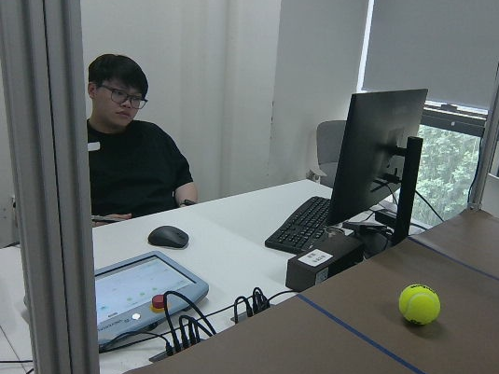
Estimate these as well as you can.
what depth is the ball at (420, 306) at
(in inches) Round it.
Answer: 28
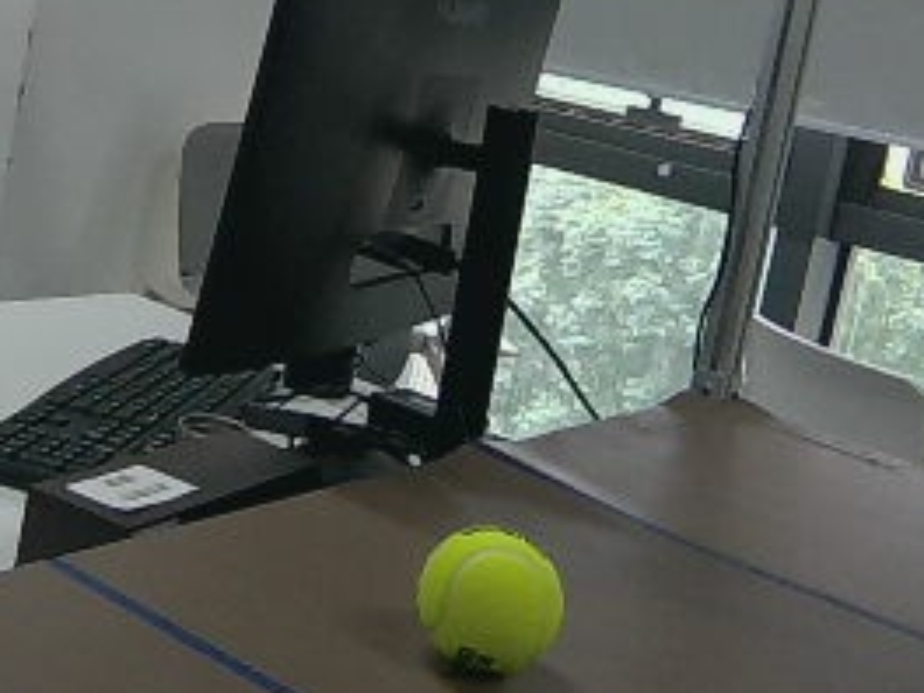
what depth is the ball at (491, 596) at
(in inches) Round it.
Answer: 30
